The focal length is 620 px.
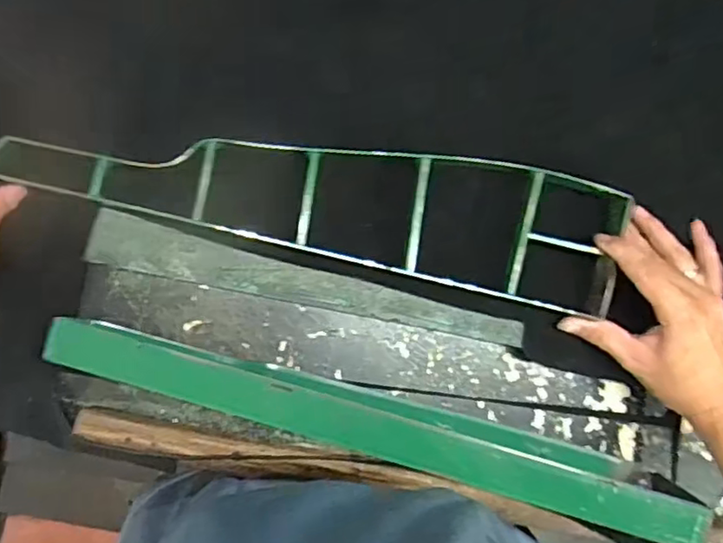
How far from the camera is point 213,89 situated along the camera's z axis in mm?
463

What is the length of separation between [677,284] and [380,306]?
0.231 meters

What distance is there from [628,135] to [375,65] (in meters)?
0.233

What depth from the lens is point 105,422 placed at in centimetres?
47.3

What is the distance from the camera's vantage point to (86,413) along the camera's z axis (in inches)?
18.55

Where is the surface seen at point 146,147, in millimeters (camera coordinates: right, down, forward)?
(-161, -93, 454)

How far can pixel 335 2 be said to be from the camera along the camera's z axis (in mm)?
476

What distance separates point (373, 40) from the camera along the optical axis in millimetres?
480

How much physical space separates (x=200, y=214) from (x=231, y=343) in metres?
0.114

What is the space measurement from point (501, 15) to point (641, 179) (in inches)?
7.54

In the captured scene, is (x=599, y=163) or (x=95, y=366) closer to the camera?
(x=95, y=366)

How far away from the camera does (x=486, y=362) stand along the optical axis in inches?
21.29

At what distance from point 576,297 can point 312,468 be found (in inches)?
10.21

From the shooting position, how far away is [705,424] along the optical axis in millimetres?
479

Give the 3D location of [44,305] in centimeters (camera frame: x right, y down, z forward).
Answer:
(-23.8, 2.6, 45.6)

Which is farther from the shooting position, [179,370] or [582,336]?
[582,336]

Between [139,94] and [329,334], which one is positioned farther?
[329,334]

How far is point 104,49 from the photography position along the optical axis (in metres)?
0.468

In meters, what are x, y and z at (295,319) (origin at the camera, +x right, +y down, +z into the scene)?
(-0.056, 0.040, 0.514)

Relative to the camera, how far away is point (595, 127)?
1.740 ft

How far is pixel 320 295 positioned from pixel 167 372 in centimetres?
13.1
